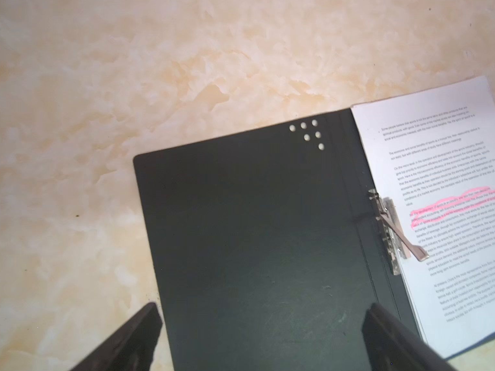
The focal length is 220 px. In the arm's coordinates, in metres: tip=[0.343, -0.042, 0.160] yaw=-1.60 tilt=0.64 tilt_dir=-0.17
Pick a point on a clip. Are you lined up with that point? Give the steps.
Clip: pixel (389, 225)
Where the gripper would land if lowered straight down: (245, 264)
Offset right in the picture: about 0.164 m
Offset up in the picture: about 0.040 m
Picture right, in the arm's axes = (cos(yaw), sin(yaw)) = (cos(-1.60), sin(-1.60)) = (-0.029, -1.000)
Picture up, in the arm's axes = (-sin(yaw), cos(yaw)) = (1.000, -0.029)
Move = offset right * picture right + offset up * picture up = 0.164 * (-0.029, -1.000) + 0.040 * (1.000, -0.029) = (0.035, -0.165) m
New position = tip + move = (0.343, -0.042) + (0.035, -0.165) = (0.378, -0.207) m
Distance to move = sqrt(0.035^2 + (-0.165)^2) = 0.169 m
Lined up (within 0.02 m)? 0.169 >= 0.02, so no
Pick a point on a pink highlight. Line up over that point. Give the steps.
Pink highlight: pixel (473, 194)
Where the gripper would land if lowered straight down: (245, 264)
Offset right in the picture: about 0.300 m
Offset up in the picture: about 0.078 m
Picture right, in the arm's axes = (cos(yaw), sin(yaw)) = (cos(-1.60), sin(-1.60)) = (-0.029, -1.000)
Picture up, in the arm's axes = (-sin(yaw), cos(yaw)) = (1.000, -0.029)
Move = offset right * picture right + offset up * picture up = 0.300 * (-0.029, -1.000) + 0.078 * (1.000, -0.029) = (0.069, -0.302) m
New position = tip + move = (0.343, -0.042) + (0.069, -0.302) = (0.412, -0.344) m
Distance to move = sqrt(0.069^2 + (-0.302)^2) = 0.310 m
Lined up before moving (within 0.02 m)? 0.310 >= 0.02, so no
